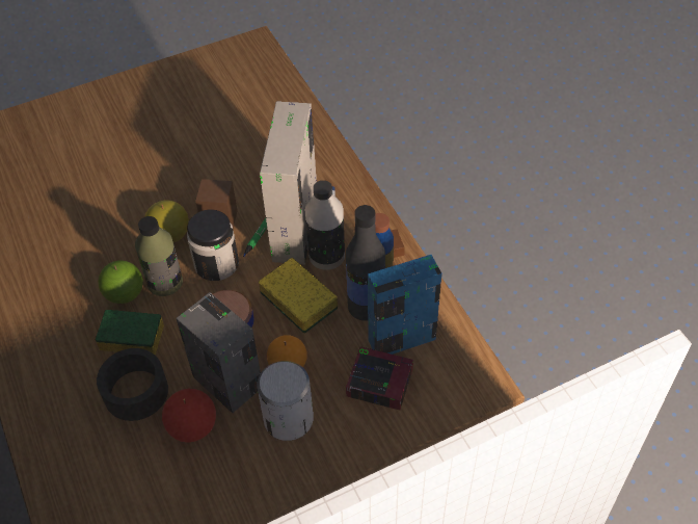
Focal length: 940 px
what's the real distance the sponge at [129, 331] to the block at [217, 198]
My estimate is 0.27 meters.

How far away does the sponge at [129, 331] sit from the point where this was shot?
Roughly 1.48 meters.

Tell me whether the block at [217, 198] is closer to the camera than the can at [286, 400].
No.

